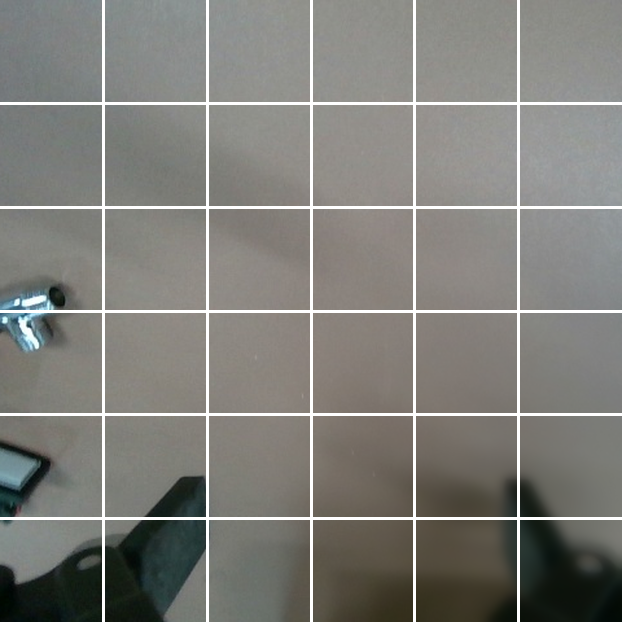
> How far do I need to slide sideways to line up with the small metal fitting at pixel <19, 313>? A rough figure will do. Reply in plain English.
About 215 mm left.
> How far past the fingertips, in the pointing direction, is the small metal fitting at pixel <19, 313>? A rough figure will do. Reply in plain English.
Approximately 146 mm.
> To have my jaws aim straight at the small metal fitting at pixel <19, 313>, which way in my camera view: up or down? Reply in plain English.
The answer is up.
